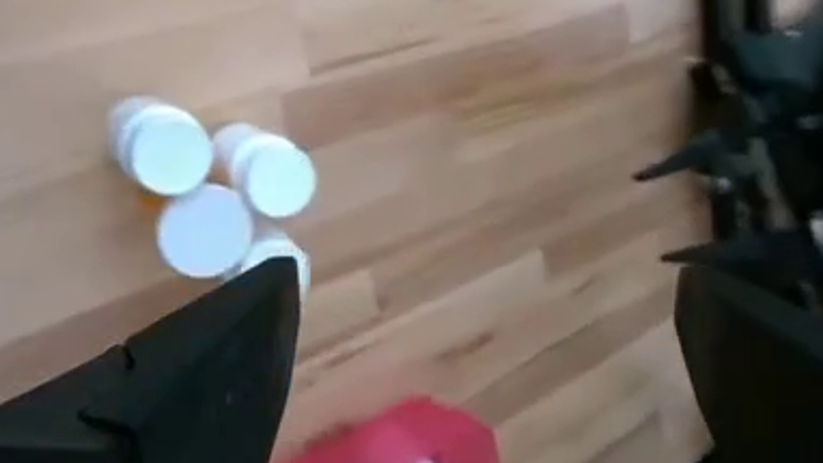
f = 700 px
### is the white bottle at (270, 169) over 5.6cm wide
no

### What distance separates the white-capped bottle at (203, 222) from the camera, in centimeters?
33.2cm

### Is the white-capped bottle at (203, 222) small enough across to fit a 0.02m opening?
no

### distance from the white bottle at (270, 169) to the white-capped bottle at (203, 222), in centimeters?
4.0cm

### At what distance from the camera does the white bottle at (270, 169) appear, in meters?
0.340m

